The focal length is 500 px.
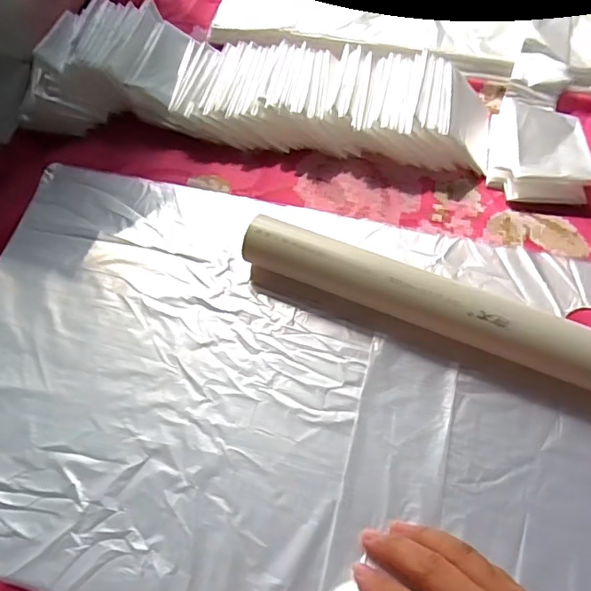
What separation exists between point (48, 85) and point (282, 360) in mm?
330

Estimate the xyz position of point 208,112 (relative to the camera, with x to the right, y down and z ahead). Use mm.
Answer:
(-77, -161, 439)

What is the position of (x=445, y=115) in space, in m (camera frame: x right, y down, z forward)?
(0.124, -0.149, 0.411)

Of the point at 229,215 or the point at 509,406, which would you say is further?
the point at 229,215

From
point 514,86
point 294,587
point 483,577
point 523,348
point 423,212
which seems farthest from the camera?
point 514,86

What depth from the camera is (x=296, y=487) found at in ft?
1.057

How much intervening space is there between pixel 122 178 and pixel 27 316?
147 mm

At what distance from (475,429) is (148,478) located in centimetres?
21.9

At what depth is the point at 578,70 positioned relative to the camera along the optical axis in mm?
468

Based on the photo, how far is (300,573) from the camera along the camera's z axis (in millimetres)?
299

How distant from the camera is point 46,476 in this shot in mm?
334

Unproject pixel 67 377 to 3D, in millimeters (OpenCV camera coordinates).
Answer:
(-167, 60, 367)

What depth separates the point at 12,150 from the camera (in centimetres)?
46.6

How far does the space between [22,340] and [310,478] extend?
23.9 centimetres

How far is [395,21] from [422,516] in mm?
461

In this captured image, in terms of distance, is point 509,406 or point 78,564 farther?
point 509,406

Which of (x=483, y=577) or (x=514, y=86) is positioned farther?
(x=514, y=86)

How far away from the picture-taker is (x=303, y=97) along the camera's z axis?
426mm

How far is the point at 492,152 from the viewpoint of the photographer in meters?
0.445

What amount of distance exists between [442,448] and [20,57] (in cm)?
50.6

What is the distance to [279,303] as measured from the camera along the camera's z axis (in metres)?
0.388

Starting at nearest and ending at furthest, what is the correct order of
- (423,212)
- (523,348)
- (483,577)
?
(483,577) < (523,348) < (423,212)

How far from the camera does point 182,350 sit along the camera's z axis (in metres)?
0.369
